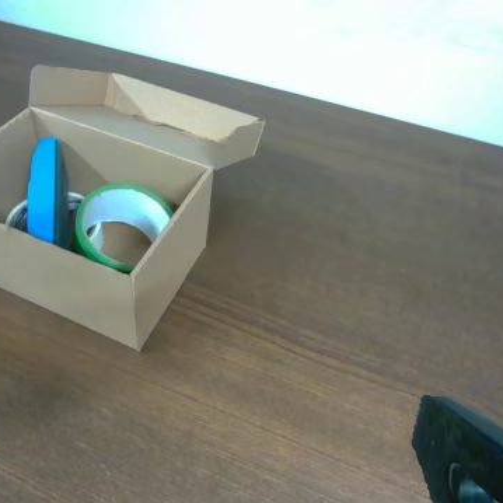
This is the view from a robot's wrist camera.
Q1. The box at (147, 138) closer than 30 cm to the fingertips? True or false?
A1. false

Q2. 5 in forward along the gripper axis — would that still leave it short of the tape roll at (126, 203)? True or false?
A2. true

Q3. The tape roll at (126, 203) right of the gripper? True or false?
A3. false

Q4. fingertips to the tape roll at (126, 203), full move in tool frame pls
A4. left: 7.2 cm; down: 6.4 cm; forward: 32.7 cm

